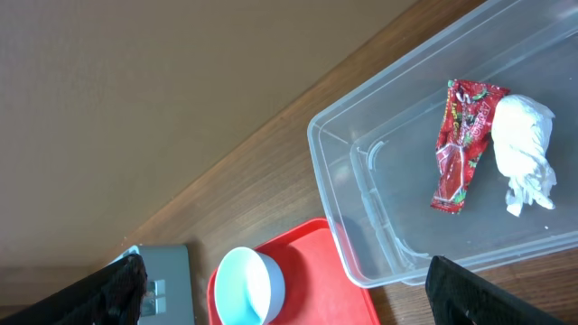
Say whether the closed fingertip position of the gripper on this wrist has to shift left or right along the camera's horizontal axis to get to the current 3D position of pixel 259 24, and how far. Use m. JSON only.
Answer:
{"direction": "left", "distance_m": 0.033}

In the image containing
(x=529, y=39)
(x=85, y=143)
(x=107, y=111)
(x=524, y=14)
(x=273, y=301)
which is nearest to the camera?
(x=524, y=14)

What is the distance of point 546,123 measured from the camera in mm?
250

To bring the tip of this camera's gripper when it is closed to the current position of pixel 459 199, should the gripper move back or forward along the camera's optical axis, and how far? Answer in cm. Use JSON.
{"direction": "forward", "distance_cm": 19.5}

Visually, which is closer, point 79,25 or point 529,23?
point 529,23

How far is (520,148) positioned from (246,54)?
32.8cm

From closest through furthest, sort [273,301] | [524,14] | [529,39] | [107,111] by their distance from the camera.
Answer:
[524,14] → [529,39] → [273,301] → [107,111]

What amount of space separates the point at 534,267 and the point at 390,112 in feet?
0.664

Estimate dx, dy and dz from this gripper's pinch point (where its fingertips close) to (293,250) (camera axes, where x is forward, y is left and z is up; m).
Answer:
(0.335, -0.012, -0.095)

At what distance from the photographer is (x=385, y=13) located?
0.397 metres

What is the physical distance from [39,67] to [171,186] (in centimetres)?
35.2

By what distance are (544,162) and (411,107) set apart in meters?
0.141

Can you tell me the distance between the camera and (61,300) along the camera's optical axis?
6.3 centimetres

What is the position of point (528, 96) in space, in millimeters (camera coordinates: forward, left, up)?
(286, -239, 65)

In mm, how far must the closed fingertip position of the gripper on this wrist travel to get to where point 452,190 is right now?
261

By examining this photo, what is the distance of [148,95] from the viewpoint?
0.421 m

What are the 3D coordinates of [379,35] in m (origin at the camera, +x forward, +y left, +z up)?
(0.419, -0.134, 0.181)

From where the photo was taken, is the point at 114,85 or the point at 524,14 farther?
the point at 114,85

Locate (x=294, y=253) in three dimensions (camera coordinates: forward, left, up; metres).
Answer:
(0.427, -0.013, -0.133)

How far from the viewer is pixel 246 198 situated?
1.740ft

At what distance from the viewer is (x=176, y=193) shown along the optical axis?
0.685m

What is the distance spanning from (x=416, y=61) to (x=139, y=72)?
0.336 meters

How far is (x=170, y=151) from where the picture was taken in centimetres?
54.3

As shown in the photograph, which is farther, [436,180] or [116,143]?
[116,143]

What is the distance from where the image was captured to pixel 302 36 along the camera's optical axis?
0.398m

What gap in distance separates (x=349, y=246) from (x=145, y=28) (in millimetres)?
327

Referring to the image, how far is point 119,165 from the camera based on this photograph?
54.4 cm
